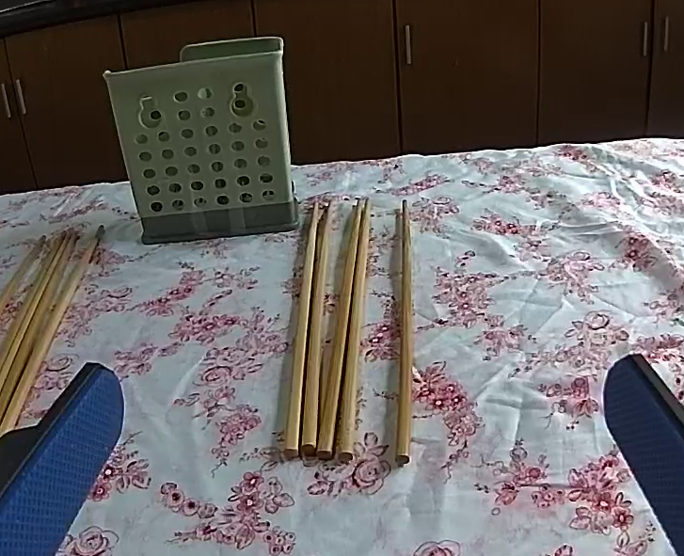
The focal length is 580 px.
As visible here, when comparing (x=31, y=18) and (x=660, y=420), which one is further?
(x=31, y=18)

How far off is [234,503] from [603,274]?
27.3cm

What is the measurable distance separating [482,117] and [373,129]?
32.0cm

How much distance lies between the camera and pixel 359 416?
0.936 ft

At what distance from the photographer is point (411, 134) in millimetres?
1613

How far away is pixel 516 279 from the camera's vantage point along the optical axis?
372 millimetres

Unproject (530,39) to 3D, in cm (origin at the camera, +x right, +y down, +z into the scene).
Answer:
(52.8, -65.9, 146.7)

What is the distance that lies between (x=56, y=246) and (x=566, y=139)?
5.115 ft

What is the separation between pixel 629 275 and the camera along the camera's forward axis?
0.359 m

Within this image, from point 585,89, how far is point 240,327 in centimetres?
154.5

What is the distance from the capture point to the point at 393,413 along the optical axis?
0.934 feet

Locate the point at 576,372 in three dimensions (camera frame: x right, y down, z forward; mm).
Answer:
(125, 53, 293)

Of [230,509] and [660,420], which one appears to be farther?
[230,509]

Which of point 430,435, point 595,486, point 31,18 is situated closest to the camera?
point 595,486

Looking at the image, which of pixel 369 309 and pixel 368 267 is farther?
pixel 368 267

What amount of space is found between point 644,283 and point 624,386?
286 mm

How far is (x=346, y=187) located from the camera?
1.701ft

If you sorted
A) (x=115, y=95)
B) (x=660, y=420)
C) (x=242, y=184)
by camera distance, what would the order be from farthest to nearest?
(x=242, y=184)
(x=115, y=95)
(x=660, y=420)

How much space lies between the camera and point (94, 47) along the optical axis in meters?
1.422

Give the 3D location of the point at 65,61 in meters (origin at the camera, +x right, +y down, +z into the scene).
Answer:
(-0.795, -0.588, 1.434)

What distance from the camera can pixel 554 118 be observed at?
160.1cm

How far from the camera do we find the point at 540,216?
449 mm

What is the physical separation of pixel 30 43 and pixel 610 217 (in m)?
1.596
